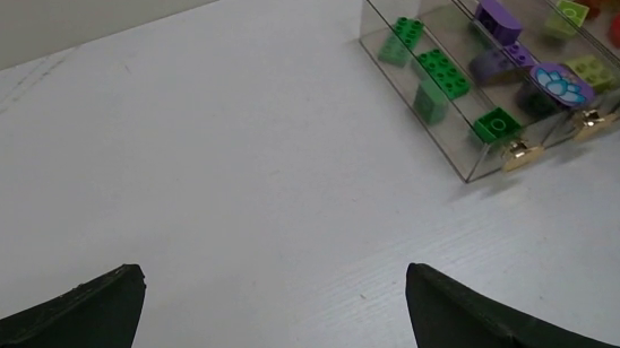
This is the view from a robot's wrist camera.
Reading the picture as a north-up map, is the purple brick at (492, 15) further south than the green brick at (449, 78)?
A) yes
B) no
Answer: B
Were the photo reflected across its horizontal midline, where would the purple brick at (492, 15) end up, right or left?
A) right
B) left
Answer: A
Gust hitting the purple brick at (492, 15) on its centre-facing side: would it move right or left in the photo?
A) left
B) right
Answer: B
